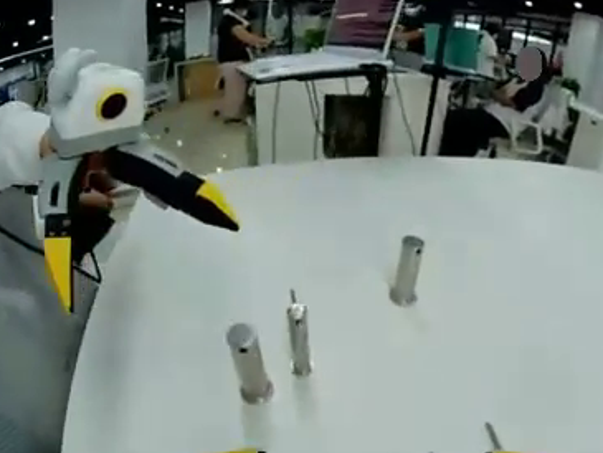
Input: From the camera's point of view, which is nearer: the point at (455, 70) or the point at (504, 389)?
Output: point at (504, 389)
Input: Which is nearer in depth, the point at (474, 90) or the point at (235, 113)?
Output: point at (474, 90)
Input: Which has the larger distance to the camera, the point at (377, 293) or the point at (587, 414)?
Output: point at (377, 293)
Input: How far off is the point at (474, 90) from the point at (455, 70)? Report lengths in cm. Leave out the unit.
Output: 83
